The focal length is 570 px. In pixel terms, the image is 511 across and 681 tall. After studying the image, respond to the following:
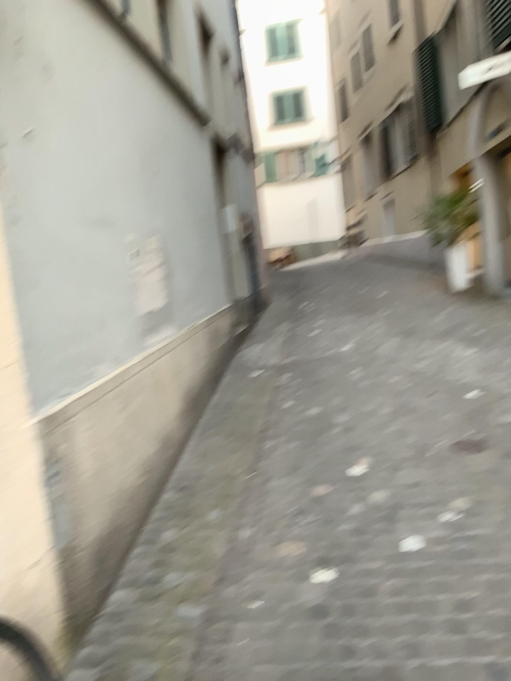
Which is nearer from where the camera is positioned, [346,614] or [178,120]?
[346,614]

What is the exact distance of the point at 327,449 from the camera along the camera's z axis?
342cm

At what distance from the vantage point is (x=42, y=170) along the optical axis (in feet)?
6.64

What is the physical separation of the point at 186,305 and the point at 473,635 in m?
2.78

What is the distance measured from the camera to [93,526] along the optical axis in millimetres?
2160

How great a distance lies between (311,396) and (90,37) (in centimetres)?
282

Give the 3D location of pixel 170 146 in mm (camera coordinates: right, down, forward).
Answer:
(-597, -1333, 3947)

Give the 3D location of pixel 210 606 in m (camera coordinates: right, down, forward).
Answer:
(-0.17, 1.01, 2.14)

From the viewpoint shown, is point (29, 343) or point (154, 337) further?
point (154, 337)

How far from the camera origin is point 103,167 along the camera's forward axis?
8.61ft

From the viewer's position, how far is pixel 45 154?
6.74 feet

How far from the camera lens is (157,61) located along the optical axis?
12.7ft

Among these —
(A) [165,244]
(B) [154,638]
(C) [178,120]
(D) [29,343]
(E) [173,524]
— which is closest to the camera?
(D) [29,343]

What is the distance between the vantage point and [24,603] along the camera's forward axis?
167cm

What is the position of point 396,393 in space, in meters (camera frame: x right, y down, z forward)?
(1.05, 0.41, 4.25)

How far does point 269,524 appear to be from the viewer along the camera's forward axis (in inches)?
105

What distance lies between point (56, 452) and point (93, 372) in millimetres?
470

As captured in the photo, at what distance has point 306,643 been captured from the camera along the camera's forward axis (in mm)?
1907

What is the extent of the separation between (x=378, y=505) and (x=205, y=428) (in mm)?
1530

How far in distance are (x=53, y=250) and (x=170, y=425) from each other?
1531 millimetres

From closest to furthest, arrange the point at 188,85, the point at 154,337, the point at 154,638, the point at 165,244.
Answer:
the point at 154,638, the point at 154,337, the point at 165,244, the point at 188,85

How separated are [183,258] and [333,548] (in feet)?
7.80
